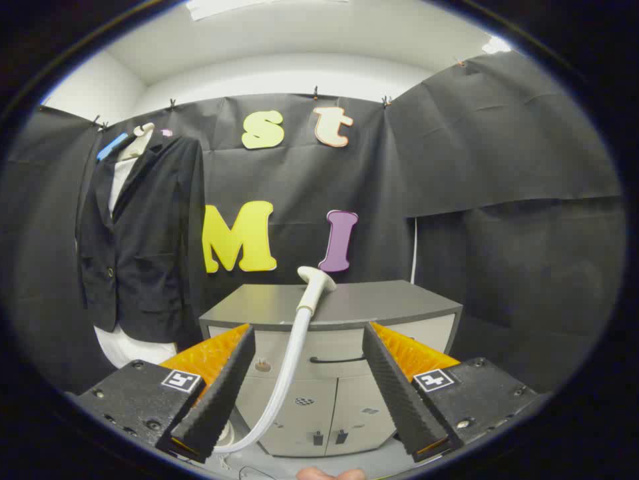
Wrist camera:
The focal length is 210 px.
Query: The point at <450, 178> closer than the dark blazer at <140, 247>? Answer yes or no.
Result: no
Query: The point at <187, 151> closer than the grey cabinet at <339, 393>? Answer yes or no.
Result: no
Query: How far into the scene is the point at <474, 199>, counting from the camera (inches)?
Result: 21.3 inches.
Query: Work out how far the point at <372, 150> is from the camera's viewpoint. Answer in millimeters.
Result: Looks like 934 millimeters.
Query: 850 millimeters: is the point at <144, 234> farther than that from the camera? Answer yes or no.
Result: no
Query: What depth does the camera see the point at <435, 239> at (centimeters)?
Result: 78.6 centimeters, roughly.
